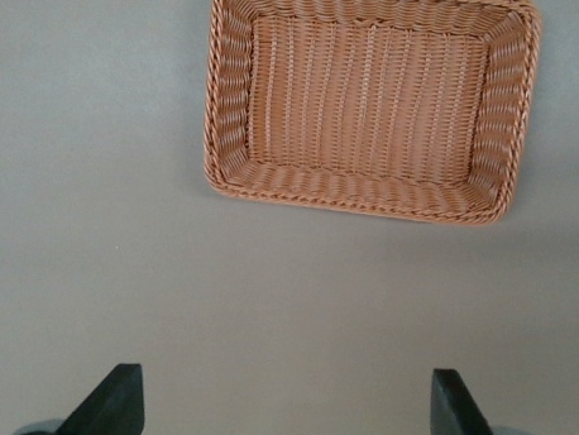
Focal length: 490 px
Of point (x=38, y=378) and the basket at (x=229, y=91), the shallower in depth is the basket at (x=229, y=91).
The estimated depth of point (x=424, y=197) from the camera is 22.2 inches.
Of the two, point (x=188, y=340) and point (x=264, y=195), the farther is point (x=188, y=340).
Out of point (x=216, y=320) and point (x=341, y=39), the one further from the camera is point (x=216, y=320).
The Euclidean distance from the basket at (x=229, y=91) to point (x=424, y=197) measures 10.0 inches.
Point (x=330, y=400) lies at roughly 26.1 inches from the camera.
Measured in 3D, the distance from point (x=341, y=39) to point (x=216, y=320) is 15.2 inches.
